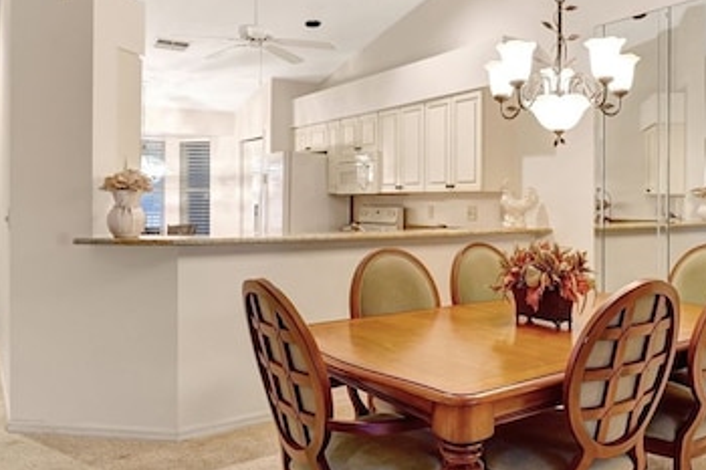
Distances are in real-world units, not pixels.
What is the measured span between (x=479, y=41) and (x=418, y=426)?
12.3ft

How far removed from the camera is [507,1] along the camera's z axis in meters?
4.75

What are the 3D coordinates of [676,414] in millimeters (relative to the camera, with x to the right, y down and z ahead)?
(1154, 644, 2233)

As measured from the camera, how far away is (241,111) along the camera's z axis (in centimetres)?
907

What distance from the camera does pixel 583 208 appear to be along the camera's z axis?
4.35 metres

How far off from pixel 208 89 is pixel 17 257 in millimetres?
5063

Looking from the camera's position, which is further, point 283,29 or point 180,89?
point 180,89

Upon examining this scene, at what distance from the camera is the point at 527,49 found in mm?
2568

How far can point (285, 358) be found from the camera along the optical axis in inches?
72.9

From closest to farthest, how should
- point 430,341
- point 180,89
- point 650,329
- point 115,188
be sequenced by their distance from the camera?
point 650,329 < point 430,341 < point 115,188 < point 180,89

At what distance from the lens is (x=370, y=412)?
2733 mm

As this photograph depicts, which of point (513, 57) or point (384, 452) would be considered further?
point (513, 57)

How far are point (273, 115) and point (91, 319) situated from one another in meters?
4.53

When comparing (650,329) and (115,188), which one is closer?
(650,329)

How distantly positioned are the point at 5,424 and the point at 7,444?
1.08ft

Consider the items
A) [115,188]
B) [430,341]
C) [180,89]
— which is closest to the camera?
[430,341]

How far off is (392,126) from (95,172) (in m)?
2.97

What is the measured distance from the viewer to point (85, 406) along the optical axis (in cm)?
365

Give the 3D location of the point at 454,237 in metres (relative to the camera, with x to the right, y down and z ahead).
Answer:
(0.66, 0.01, 4.17)

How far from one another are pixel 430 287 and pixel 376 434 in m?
1.17

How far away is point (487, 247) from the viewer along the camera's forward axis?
328 cm

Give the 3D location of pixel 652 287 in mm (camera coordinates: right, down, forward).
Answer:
(816, 144, 1704)

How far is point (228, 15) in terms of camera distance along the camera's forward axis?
583 cm
